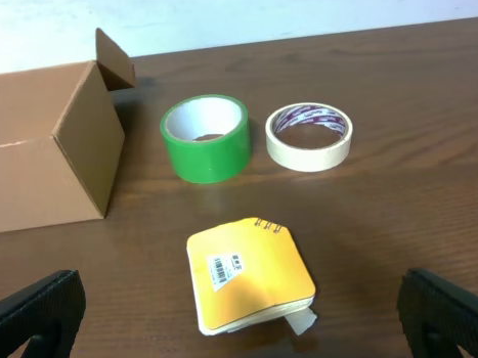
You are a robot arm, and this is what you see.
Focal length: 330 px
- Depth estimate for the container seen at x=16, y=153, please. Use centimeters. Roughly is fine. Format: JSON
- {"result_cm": 25}
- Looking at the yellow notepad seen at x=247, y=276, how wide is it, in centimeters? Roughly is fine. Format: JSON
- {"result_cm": 8}
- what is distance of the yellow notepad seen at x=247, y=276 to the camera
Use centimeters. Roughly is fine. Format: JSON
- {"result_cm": 23}
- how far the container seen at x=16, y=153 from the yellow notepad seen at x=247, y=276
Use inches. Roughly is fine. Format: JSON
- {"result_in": 8}
